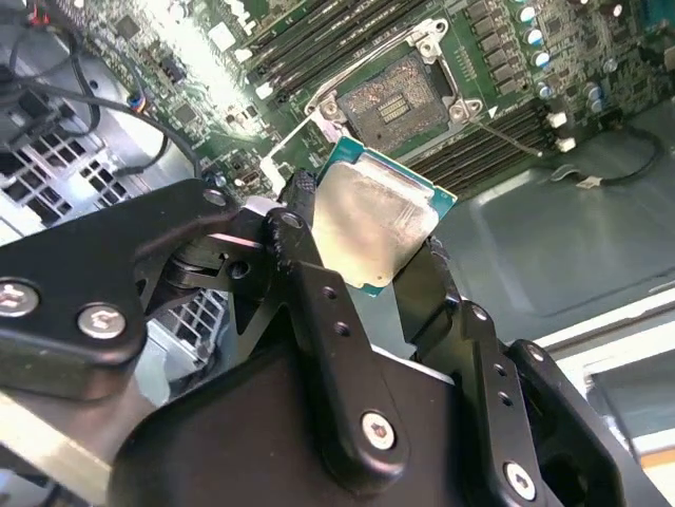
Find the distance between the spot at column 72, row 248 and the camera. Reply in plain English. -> The spot at column 72, row 248 has a depth from the camera of 6.9 centimeters.
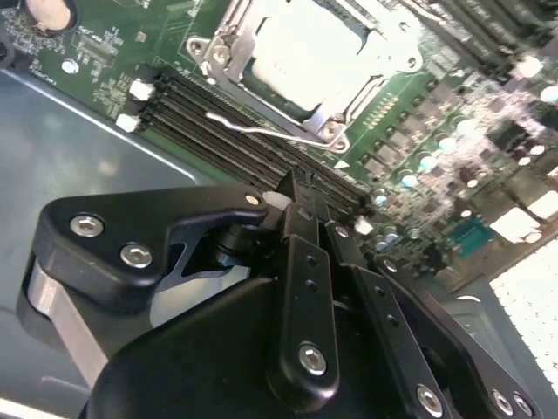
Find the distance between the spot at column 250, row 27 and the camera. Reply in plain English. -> The spot at column 250, row 27 has a depth from the camera of 16.2 centimeters.
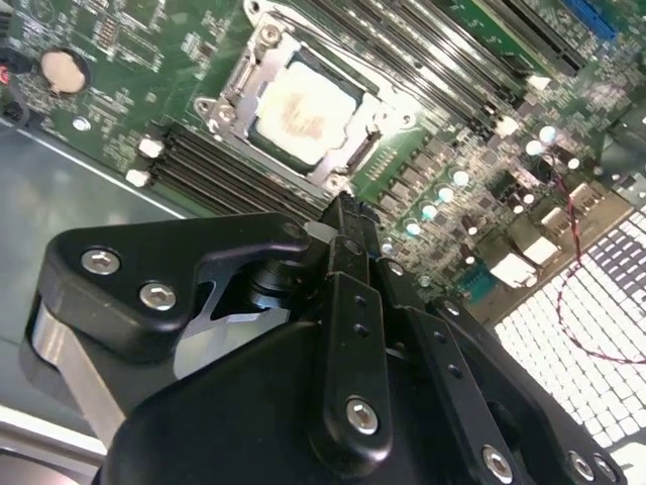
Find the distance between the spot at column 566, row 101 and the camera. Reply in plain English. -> The spot at column 566, row 101 has a depth from the camera of 21.0 centimeters.
